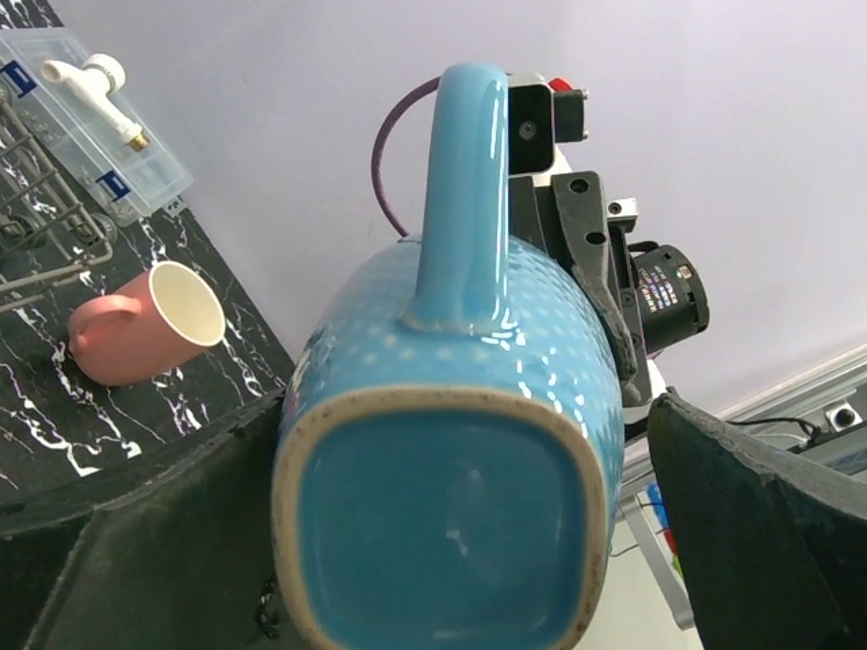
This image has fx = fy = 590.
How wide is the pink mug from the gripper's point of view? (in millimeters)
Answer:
Around 78 mm
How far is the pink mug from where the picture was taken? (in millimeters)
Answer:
Around 463 mm
